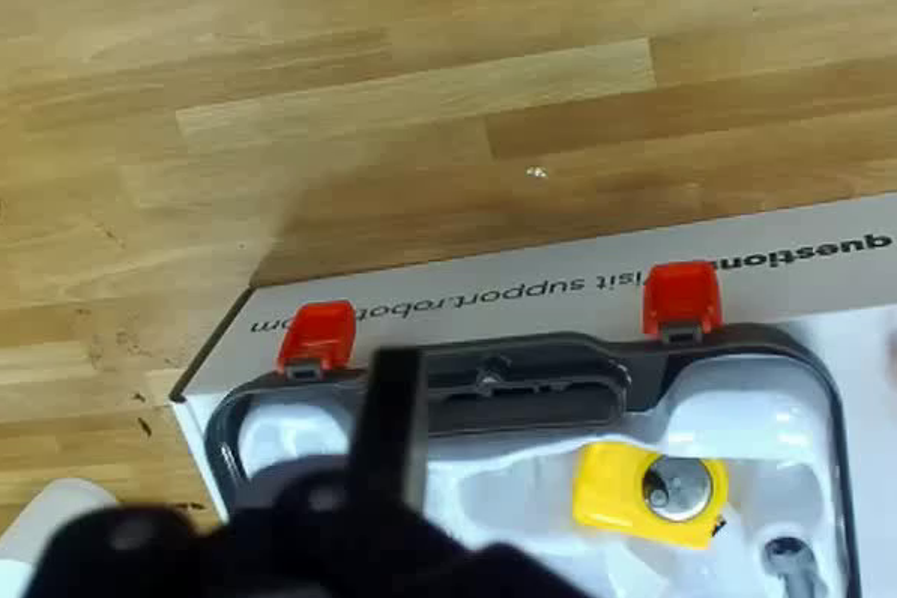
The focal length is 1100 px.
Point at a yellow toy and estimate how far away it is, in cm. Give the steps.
Location: (609, 492)
Opposite edges: (572, 480), (724, 509)
Size in pixels = sqrt((724 - 572)^2 + (509 - 480)^2) = 155 px
True size: about 6.7 cm
Distance from the camera = focal length * true size / size in pixels = 1100 * 6.7 / 155 = 47.5 cm
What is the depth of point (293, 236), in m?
0.621
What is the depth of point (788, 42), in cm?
53.9
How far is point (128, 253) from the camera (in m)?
0.640
